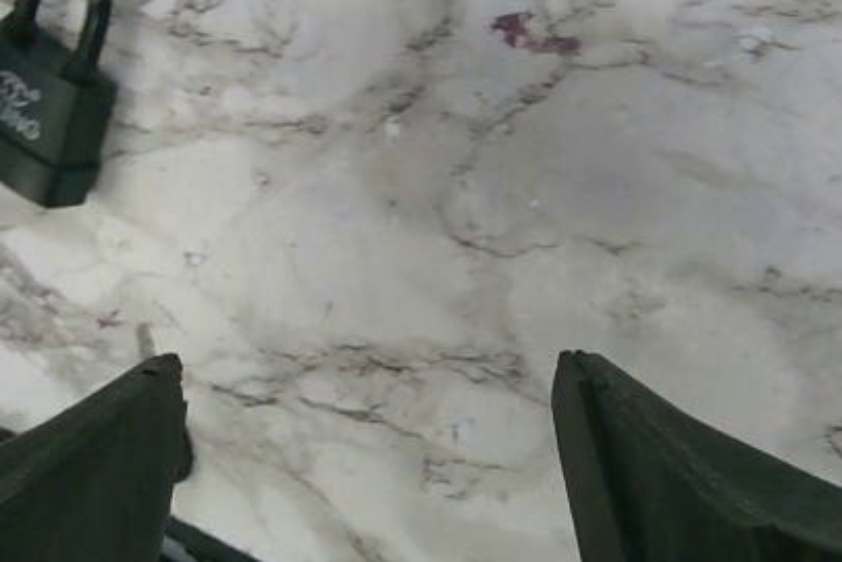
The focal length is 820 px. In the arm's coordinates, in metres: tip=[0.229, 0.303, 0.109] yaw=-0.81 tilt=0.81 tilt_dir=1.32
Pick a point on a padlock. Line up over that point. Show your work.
Padlock: at (36, 109)
Going straight down, the gripper lands at: (552, 276)
Offset right in the image ≈ -0.175 m
Offset up in the image ≈ 0.049 m
Image right, in the arm's axes = (cos(yaw), sin(yaw)) = (cos(-0.81), sin(-0.81)) = (0.689, -0.724)
Image up, in the arm's axes = (-sin(yaw), cos(yaw)) = (0.724, 0.689)
Move = offset right × image right + offset up × image up = -0.175 × (0.689, -0.724) + 0.049 × (0.724, 0.689) = (-0.085, 0.160) m
Goal = tip + move = (0.229, 0.303) + (-0.085, 0.160) = (0.144, 0.463) m
Distance to move = √((-0.085)² + 0.160²) = 0.181 m
Lined up to begin with (within 0.02 m)? 0.181 ≥ 0.02, so no
